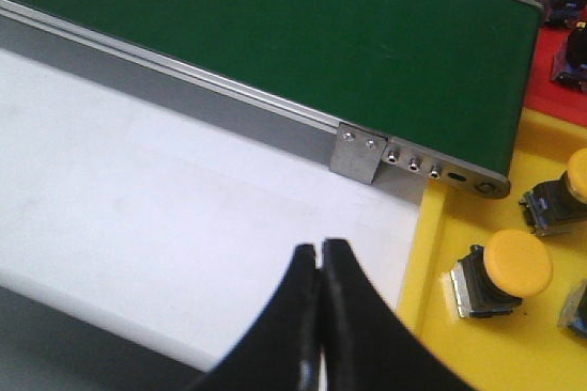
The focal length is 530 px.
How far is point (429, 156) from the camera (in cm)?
32.9
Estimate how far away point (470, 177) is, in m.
0.330
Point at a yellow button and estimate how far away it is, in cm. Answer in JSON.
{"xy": [518, 263], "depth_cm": 29.3}
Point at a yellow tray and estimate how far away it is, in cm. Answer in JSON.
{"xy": [525, 360], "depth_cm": 33.9}
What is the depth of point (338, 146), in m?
0.358
